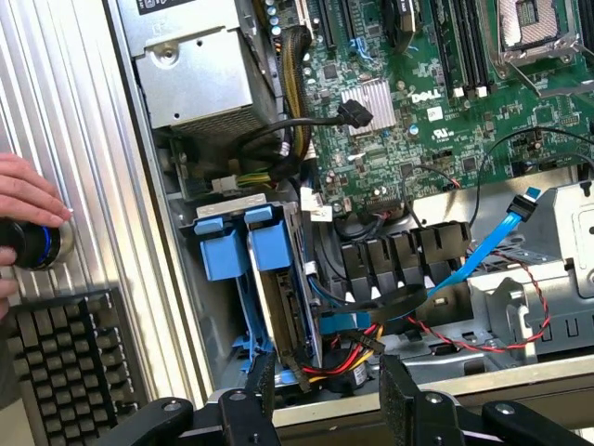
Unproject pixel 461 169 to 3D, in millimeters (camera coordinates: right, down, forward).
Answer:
(158, -55, 348)

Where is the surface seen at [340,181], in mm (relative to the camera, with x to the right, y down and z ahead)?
(43, -45, 357)

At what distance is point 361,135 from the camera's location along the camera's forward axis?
13.75 inches

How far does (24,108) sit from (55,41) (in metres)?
0.080

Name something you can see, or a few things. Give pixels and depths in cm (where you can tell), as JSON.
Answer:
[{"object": "keyboard", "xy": [65, 362], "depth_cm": 38.1}, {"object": "disk", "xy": [283, 312], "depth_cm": 23.7}, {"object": "blue data cable", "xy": [484, 252]}]

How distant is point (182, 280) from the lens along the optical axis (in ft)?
0.726

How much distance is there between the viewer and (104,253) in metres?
0.404

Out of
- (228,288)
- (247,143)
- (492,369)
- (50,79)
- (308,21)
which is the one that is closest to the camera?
(492,369)

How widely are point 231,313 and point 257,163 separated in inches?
5.57

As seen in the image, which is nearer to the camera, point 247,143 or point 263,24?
point 247,143

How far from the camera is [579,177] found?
35.7cm

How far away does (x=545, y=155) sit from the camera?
33.9 cm

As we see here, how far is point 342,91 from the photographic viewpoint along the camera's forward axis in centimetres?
34.1

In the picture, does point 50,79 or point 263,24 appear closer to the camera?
point 263,24

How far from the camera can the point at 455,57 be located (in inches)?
12.46

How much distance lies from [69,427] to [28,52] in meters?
0.407

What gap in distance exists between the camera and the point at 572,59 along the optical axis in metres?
0.331

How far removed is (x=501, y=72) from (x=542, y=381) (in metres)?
0.269
